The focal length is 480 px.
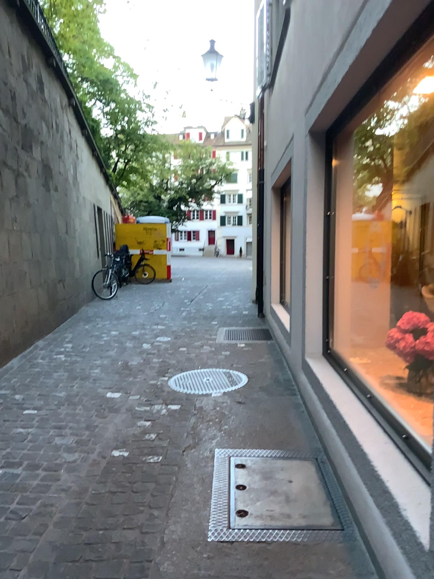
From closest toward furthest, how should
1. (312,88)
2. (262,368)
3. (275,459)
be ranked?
(275,459) < (312,88) < (262,368)

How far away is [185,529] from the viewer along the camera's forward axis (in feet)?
6.86

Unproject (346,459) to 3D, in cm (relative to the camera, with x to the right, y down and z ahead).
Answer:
(61, 83, 226)

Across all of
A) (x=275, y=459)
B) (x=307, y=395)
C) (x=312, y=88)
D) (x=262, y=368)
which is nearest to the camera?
(x=275, y=459)

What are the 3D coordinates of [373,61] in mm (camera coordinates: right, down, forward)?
(727, -1028, 2223)

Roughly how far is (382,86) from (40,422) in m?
2.96

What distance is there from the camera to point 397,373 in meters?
3.92

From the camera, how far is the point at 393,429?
2084 mm

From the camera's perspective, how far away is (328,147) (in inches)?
139

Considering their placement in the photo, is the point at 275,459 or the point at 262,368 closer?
the point at 275,459

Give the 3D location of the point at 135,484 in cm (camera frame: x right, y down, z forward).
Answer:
(-42, 105, 251)

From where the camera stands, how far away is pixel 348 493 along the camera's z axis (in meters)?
2.14

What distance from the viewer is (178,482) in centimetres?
251

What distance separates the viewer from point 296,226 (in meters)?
4.15

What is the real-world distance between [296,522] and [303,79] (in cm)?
307

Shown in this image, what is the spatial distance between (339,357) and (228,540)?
185cm

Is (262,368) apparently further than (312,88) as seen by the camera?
Yes

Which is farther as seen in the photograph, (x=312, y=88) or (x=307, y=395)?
(x=307, y=395)

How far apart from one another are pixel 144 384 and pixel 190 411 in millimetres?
810

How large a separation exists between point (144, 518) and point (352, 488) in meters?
0.94

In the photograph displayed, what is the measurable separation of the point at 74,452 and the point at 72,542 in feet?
2.92

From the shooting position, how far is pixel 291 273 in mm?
4340

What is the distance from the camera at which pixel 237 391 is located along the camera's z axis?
404cm
